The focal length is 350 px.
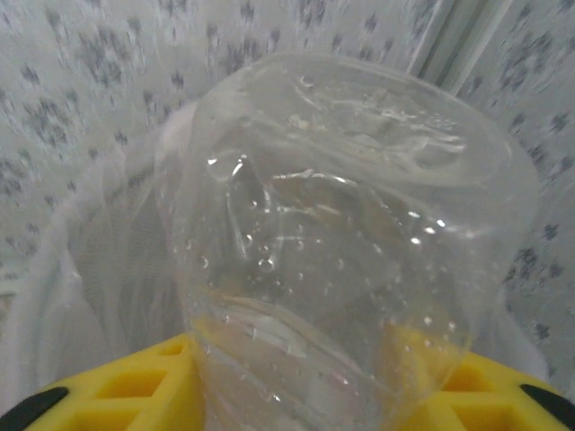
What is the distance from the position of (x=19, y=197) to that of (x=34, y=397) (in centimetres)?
40.0

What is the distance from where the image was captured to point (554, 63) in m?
0.267

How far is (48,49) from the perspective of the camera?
0.274 metres

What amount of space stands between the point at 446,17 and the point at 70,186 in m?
0.420

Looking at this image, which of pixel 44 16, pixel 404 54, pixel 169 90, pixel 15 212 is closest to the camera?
pixel 44 16

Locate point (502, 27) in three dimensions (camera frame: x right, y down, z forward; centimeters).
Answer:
(18.8, -16.6, 30.5)

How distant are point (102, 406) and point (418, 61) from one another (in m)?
0.399

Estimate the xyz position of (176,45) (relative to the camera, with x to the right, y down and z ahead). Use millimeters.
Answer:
(-95, -145, 296)

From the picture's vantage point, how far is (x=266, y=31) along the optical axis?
0.306 m

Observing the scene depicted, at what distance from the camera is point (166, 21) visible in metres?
0.280

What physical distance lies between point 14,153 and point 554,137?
476 millimetres

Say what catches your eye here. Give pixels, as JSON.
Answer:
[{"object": "clear plastic bottle", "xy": [350, 233]}, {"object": "bag-lined bin", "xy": [63, 260]}]

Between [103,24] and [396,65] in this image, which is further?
[396,65]

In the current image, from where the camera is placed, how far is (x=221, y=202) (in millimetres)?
157

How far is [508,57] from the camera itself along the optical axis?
0.301 m

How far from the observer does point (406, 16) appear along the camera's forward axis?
1.077 feet

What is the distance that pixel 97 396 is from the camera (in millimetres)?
62

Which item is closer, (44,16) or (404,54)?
(44,16)
